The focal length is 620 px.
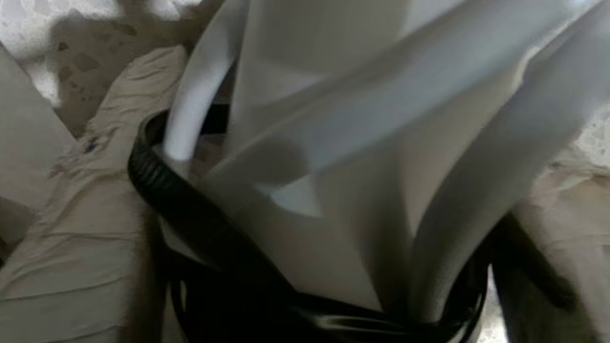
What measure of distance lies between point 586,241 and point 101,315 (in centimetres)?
5.9

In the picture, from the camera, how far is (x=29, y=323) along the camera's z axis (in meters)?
0.068

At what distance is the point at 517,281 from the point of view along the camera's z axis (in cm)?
8.5

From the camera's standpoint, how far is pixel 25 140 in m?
1.100

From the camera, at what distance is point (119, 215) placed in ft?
0.269

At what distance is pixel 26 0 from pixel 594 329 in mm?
119

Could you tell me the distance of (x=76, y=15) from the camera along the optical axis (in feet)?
0.418

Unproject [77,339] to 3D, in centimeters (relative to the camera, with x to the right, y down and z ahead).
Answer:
(-2.4, 1.8, 6.7)

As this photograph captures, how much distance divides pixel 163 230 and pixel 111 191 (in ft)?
0.033

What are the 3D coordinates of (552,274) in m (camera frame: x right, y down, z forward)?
(0.030, 0.012, 0.077)

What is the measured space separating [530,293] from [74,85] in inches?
4.14

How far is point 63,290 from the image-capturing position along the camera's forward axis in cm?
7.2

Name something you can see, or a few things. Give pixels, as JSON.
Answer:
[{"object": "black strap", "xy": [228, 239]}]

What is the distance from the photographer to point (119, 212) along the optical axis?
0.083 metres

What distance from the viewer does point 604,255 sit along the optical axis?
7.8 centimetres
